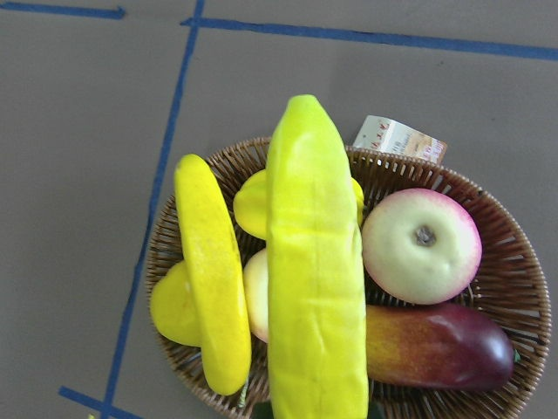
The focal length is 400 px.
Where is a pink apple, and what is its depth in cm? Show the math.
Location: (421, 240)
Endpoints: (378, 204), (463, 289)
Span in the image = √((463 − 378)² + (289 − 204)²) = 120 px
Physical span ≈ 8.0 cm
Depth = focal length × physical span / span in the image = 400 × 8.0 / 120 = 26.7 cm
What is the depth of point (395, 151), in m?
0.344
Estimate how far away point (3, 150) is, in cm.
46.6
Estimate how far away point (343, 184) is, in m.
0.126
